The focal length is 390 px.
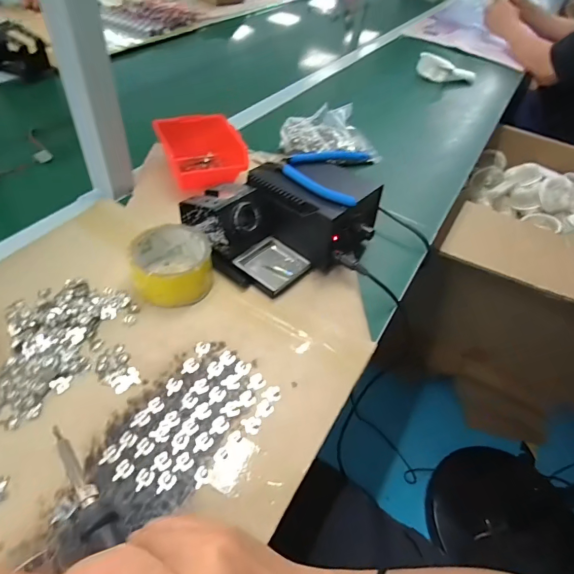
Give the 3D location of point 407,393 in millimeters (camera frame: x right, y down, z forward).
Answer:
(369, 325, 1202)

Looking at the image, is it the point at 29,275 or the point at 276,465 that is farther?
the point at 29,275

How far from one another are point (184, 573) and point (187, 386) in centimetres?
18.4

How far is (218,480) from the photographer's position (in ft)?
1.058

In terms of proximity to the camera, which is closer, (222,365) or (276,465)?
(276,465)

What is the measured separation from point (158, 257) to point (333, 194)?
0.218 metres

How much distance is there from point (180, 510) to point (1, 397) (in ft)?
0.622

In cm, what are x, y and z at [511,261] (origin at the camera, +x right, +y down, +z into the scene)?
(45.6, -5.1, 80.1)

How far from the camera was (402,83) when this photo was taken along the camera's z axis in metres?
1.051

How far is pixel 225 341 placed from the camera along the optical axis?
0.414 meters

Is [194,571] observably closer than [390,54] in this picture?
Yes

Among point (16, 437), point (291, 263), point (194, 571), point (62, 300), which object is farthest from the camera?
point (291, 263)

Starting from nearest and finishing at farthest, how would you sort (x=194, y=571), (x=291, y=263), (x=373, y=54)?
(x=194, y=571) → (x=291, y=263) → (x=373, y=54)

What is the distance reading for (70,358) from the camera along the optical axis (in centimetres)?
37.7

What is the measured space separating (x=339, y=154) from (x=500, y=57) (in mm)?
1412

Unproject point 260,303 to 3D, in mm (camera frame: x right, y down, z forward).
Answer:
(-31, 19, 455)

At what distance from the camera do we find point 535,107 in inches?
62.89

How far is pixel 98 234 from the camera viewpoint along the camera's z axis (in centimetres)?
51.0

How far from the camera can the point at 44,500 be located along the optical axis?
29.7cm

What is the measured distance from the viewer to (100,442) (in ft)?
1.088

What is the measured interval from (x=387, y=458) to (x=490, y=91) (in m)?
1.043

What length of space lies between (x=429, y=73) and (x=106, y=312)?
1035 millimetres

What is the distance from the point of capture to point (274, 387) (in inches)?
15.04
